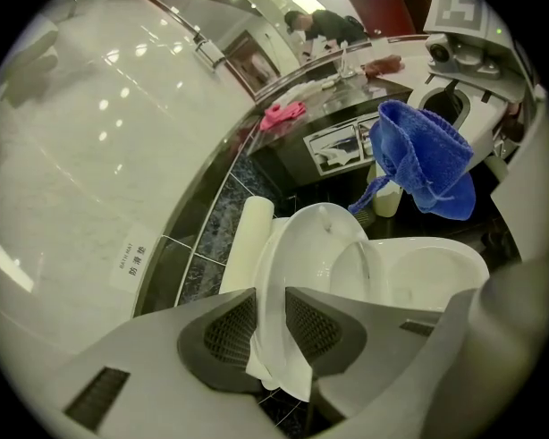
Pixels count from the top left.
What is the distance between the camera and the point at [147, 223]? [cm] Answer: 17.0
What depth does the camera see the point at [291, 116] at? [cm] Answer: 41.0
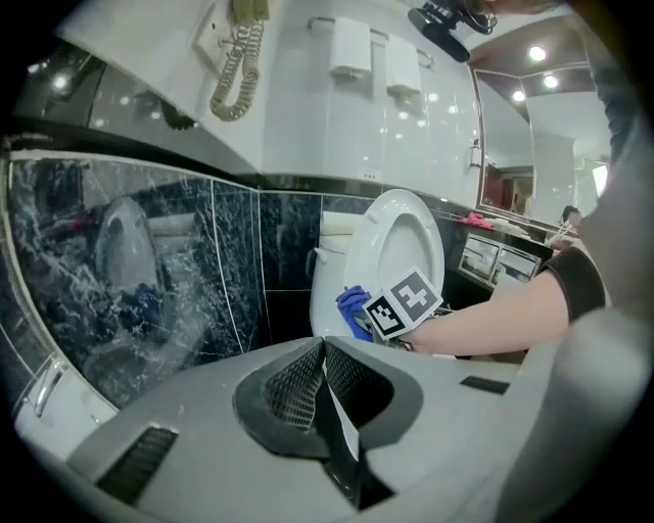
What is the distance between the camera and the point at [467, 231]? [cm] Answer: 51.0
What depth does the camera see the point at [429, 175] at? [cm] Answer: 57.8
